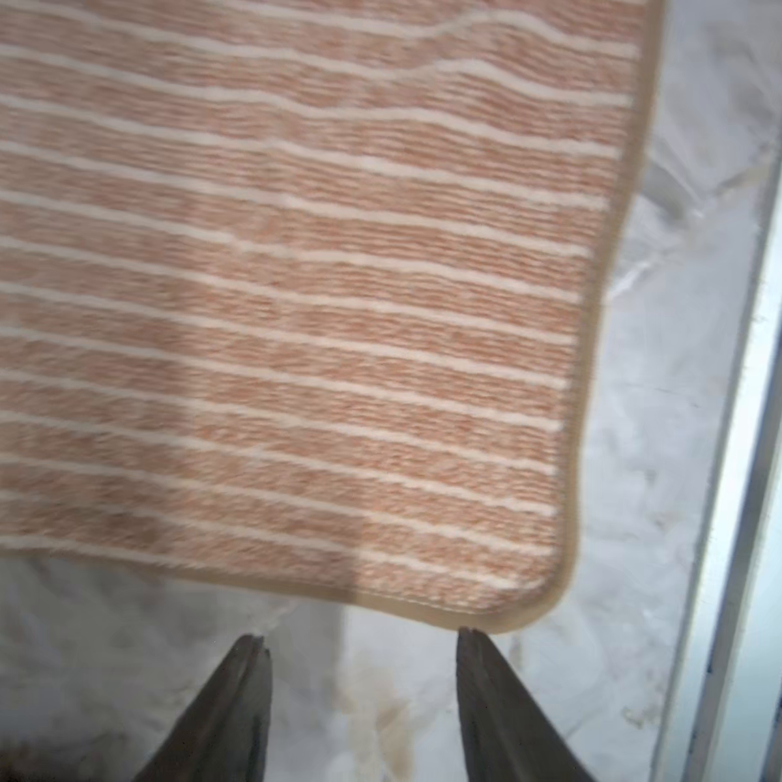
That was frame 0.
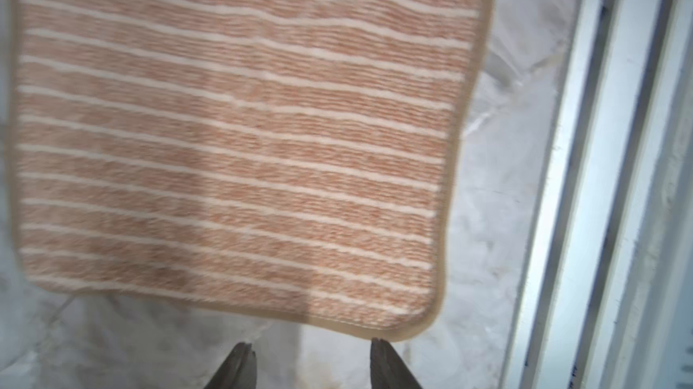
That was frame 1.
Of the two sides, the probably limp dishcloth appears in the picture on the left.
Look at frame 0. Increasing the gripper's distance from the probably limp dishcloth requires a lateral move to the right.
